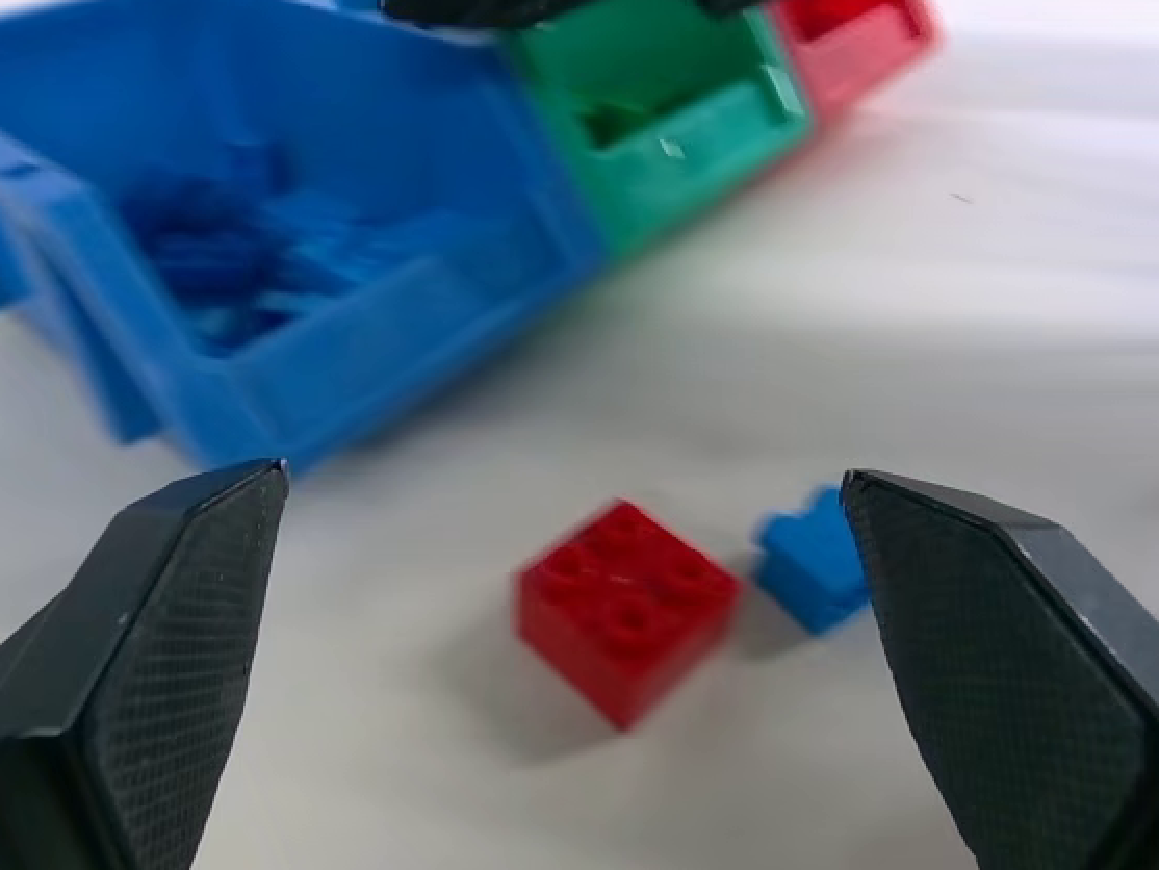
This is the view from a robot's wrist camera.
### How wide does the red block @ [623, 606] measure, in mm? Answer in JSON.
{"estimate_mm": 33}

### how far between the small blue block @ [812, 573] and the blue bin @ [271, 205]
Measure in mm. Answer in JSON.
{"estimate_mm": 217}

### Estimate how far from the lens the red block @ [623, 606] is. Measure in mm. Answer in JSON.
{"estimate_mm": 151}

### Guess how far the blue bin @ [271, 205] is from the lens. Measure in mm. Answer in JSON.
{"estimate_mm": 285}

